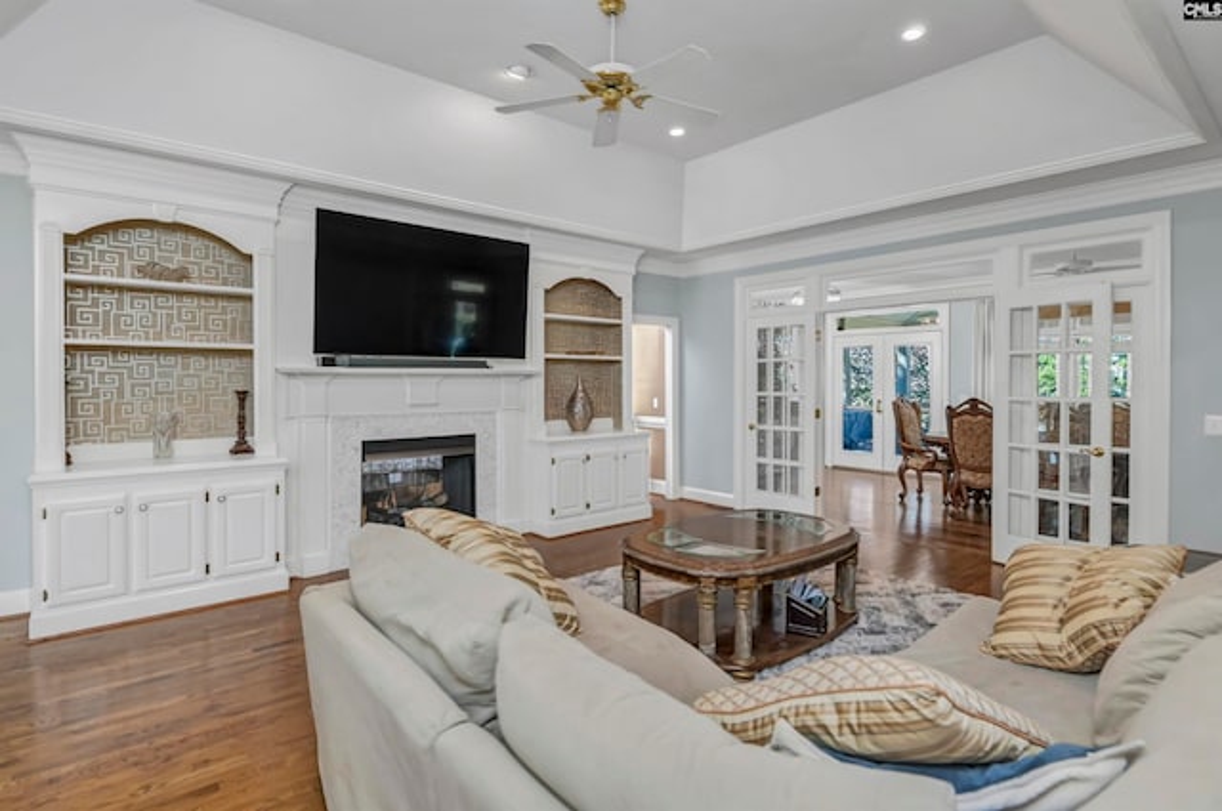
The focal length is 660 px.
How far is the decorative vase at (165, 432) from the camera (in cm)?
402.7
